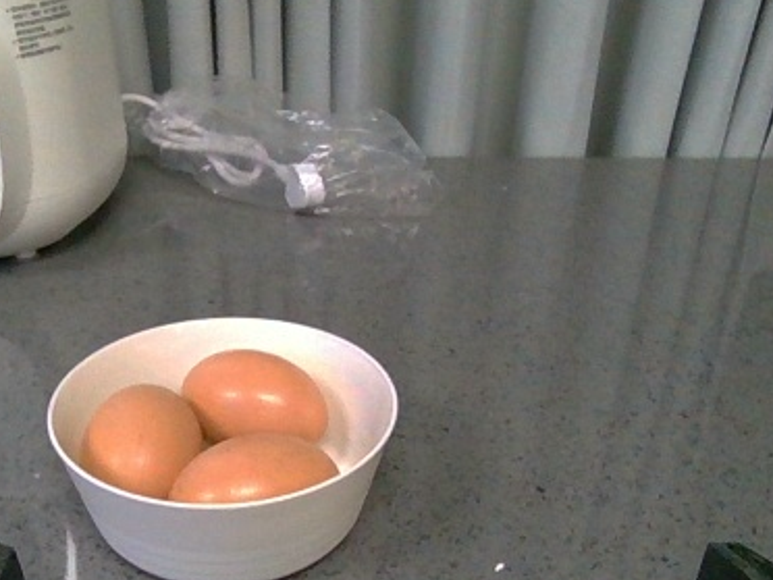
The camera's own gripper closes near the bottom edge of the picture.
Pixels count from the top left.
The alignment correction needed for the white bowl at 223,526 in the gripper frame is 2.4 centimetres left and 8.7 centimetres down.
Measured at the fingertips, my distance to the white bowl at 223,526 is 14.3 centimetres.
